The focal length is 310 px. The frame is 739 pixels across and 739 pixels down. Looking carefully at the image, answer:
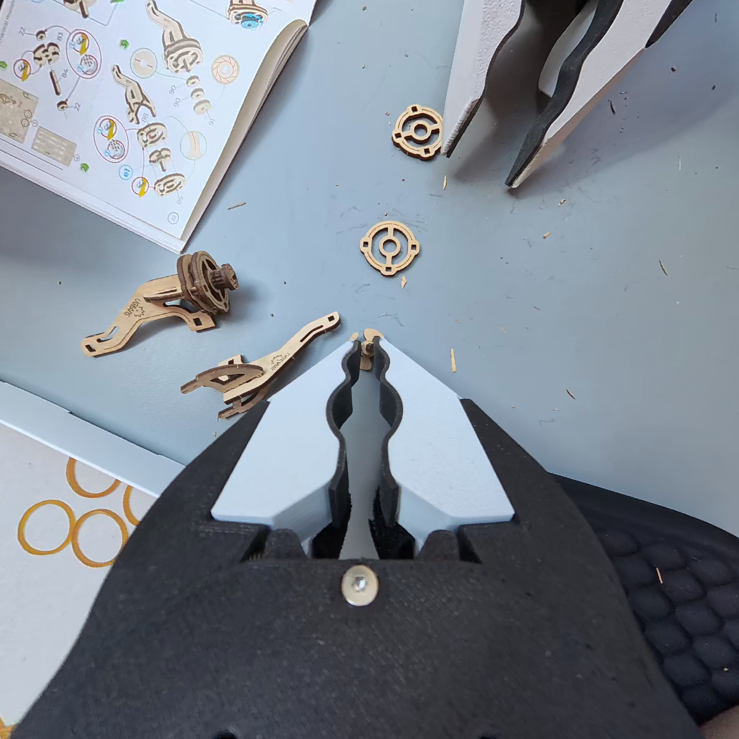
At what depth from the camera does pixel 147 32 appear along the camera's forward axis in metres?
0.164

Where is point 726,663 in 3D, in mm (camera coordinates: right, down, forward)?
(158, 130, 137)

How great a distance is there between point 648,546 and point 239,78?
30.4 centimetres

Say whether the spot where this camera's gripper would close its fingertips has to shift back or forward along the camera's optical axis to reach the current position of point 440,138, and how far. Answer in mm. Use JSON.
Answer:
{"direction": "forward", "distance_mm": 22}

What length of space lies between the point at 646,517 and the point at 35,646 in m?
0.302

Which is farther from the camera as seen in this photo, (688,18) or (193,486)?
(688,18)

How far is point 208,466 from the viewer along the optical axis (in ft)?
0.246

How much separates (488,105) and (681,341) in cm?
17.0

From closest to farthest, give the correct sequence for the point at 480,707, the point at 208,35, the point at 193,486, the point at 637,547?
the point at 480,707 → the point at 193,486 → the point at 637,547 → the point at 208,35

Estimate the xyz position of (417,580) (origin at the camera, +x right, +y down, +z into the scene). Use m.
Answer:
(0.008, 0.035, 0.051)

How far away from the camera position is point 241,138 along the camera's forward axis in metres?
0.173

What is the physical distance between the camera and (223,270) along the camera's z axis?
0.489ft

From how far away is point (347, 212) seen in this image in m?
0.173

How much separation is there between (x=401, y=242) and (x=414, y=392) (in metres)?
0.107

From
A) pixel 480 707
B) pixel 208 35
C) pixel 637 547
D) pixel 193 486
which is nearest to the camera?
pixel 480 707

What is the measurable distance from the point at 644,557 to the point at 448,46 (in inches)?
11.29

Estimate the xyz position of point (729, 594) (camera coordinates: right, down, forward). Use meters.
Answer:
(0.160, 0.100, 0.138)

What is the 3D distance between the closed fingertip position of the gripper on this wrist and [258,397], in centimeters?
6.4

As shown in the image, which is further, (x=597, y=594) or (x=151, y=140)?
(x=151, y=140)

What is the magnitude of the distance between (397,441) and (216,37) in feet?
0.750

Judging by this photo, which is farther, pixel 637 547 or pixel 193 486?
pixel 637 547

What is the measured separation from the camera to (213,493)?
6.9cm

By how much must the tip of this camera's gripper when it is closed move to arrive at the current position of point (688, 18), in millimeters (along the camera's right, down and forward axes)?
(187, -191, 29)

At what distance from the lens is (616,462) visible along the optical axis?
0.532 ft

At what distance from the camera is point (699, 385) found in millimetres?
165

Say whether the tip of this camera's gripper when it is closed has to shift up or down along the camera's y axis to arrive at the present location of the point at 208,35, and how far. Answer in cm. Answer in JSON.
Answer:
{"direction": "up", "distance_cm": 16.2}

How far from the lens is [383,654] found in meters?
0.043
